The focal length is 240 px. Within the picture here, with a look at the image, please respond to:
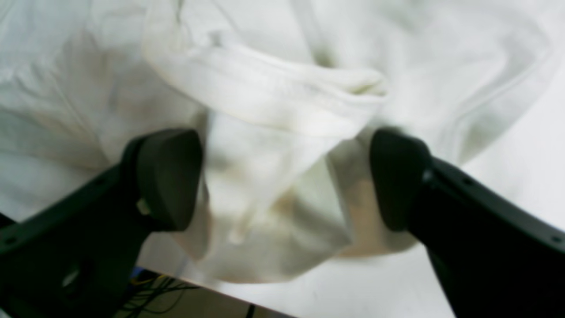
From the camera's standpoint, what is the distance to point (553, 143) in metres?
0.12

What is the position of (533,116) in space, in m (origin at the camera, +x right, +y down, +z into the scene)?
(0.123, -0.021, 0.117)

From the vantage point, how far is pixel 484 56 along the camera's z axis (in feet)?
0.38

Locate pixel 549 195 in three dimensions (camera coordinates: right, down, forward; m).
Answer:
(0.134, 0.018, 0.120)

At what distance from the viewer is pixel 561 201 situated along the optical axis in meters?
0.12

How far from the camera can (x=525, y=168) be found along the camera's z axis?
0.396 feet

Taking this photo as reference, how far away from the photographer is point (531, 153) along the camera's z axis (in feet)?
0.39

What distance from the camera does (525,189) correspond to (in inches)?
4.78

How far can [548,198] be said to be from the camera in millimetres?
120

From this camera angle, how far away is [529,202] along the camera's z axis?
12.1cm

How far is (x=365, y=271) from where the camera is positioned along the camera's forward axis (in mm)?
143
